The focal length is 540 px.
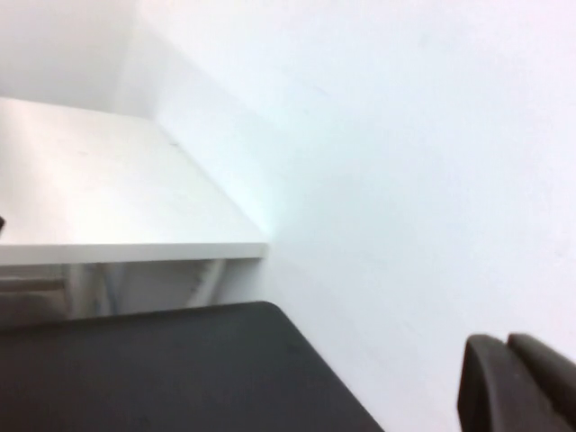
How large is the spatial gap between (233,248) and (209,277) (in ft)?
0.403

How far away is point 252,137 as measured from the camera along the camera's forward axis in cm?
100.8

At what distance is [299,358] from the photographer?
83.5cm

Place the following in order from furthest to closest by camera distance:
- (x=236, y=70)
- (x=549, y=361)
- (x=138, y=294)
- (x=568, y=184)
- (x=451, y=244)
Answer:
(x=138, y=294) > (x=236, y=70) > (x=451, y=244) > (x=568, y=184) > (x=549, y=361)

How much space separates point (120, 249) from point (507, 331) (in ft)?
1.816

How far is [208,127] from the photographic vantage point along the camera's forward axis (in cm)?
114.5

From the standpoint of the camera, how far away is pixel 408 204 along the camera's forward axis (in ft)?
2.334

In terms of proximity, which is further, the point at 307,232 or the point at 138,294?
the point at 138,294

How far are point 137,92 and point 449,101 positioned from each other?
0.955m

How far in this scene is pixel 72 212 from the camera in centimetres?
86.4

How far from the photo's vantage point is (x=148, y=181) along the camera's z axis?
1.067 metres

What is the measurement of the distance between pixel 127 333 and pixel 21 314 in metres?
0.995

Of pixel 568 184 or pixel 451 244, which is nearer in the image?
pixel 568 184

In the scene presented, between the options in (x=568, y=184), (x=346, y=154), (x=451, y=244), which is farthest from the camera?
(x=346, y=154)

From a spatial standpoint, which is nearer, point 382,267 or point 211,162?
point 382,267

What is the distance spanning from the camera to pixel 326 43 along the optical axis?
2.780 ft

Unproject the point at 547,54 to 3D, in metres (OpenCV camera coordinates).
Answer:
(0.276, -0.175, 0.568)

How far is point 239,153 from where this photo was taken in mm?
1042

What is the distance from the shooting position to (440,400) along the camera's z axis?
26.09 inches

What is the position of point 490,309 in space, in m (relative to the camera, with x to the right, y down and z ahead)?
(0.234, 0.097, 0.611)

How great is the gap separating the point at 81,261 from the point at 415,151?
0.505 meters

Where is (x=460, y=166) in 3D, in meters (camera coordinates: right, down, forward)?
(0.213, -0.068, 0.650)

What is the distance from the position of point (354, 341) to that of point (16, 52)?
106.7cm
